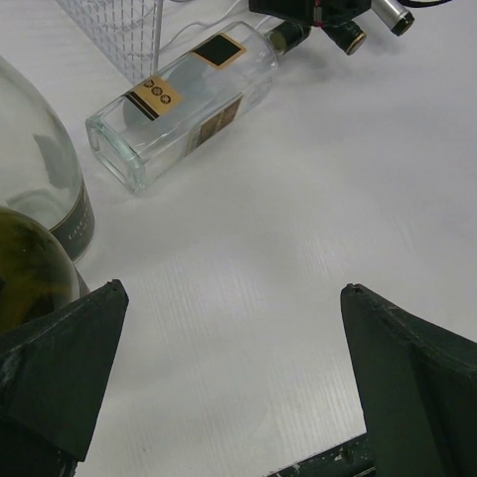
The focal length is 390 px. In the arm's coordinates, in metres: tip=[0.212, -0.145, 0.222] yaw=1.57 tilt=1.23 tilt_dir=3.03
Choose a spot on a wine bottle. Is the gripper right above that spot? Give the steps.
Wine bottle: at (2, 149)
Where the gripper would land: (178, 342)
Gap right in the image ≈ -0.102 m
Gap up in the image ≈ 0.068 m
Image right, in the arm's axes = (cos(yaw), sin(yaw)) = (cos(1.57), sin(1.57)) = (0.001, 1.000)
Image up, in the arm's axes = (-sin(yaw), cos(yaw)) = (-1.000, 0.001)
Move = gap right × image right + gap up × image up = -0.102 × (0.001, 1.000) + 0.068 × (-1.000, 0.001) = (-0.068, -0.102) m
Target = tip + move = (0.212, -0.145) + (-0.068, -0.102) = (0.144, -0.247) m
Distance to move = √((-0.068)² + (-0.102)²) = 0.123 m
Lined up (within 0.02 m)? 0.123 ≥ 0.02, so no
